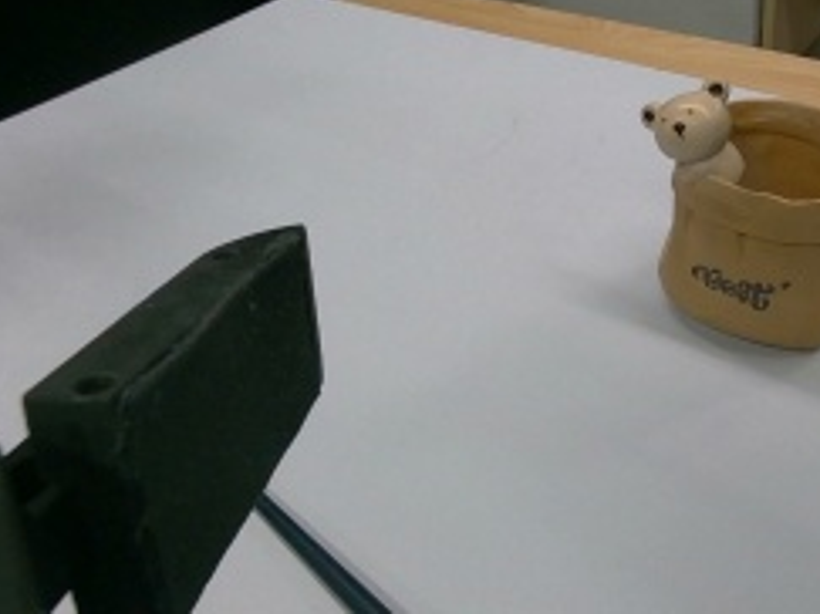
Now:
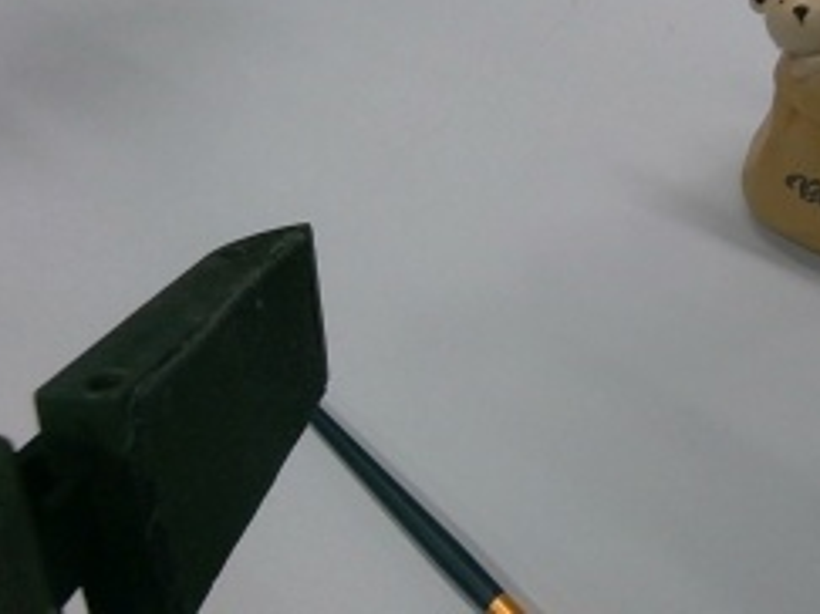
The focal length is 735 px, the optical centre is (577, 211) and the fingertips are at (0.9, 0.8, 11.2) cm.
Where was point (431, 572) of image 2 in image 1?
out of view
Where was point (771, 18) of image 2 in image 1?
[658, 134]
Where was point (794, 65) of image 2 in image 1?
[683, 172]
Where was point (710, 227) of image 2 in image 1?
[633, 317]
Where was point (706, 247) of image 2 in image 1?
[629, 336]
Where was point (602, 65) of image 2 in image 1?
[538, 177]
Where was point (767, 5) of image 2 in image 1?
[655, 123]
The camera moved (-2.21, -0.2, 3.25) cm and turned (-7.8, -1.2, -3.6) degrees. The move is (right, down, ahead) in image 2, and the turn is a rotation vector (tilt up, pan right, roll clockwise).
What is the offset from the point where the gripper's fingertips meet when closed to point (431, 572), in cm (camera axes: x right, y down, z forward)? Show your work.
Same point in image 1: out of view, so can't triangulate
Depth ≈ 19.9 cm
Right of the camera = (x - centre x) × depth / focal length = (431 - 577) × 19.9 / 735 = -4.0 cm
Down from the camera = (y - centre y) × depth / focal length = (572 - 211) × 19.9 / 735 = 9.8 cm
From the fingertips = (right, down, depth) - fingertips = (-4.0, 9.8, 19.9) - (0.9, 0.8, 11.2) = (-4.9, 9.0, 8.7) cm
Would closing now pinch that exact spot? no
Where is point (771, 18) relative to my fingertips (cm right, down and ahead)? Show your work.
Same point in image 1: (658, 134)
Lens distortion: small
With the camera's turn undone = (658, 134) rotated by (7.8, 1.2, 3.6) degrees = (684, 36)
Shift in x = 684 - 771 = -87 px
Pixels from centre = 684 - 577 = 107 px
Depth = (focal length × move right - pixels from centre × move ahead) / shift = (735 × (-2.21) - 107 × 3.25) / (-87) = (-1624.35 - 347.75) / (-87) = -1972.1 / (-87) = 22.7 cm
Right of the camera = (x - centre x) × depth / focal length = (771 - 577) × 22.7 / 735 = 6.0 cm
Down from the camera = (y - centre y) × depth / focal length = (18 - 211) × 22.7 / 735 = -6.0 cm
From the fingertips = (right, down, depth) - fingertips = (6.0, -6.0, 22.7) - (0.9, 0.8, 11.2) = (5.1, -6.8, 11.5) cm
Would closing now pinch that exact spot? no
